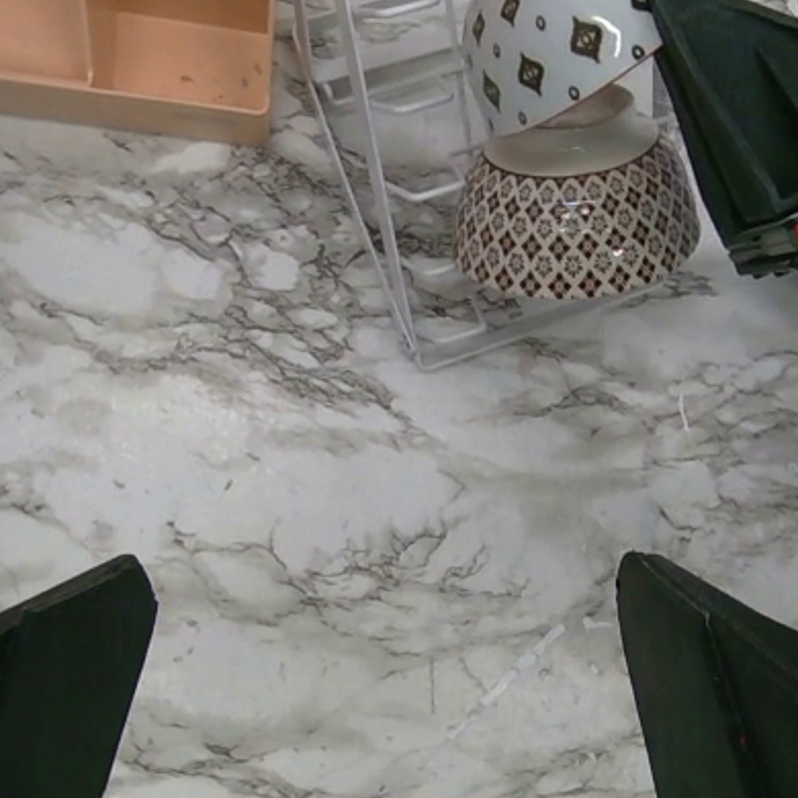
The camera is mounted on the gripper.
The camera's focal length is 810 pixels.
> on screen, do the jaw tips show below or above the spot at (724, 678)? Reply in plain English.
In the photo, the jaw tips are above the spot at (724, 678).
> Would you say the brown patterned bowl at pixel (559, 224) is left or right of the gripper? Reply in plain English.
In the photo, the brown patterned bowl at pixel (559, 224) is found to the right of the gripper.
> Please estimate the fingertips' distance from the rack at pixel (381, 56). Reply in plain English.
The gap from the gripper tips to the rack at pixel (381, 56) is around 38.1 cm.
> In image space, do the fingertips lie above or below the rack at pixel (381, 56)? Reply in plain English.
In the image, the fingertips are below the rack at pixel (381, 56).
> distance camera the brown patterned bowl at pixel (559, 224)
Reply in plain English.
The brown patterned bowl at pixel (559, 224) lies at roughly 32.1 cm from the camera.
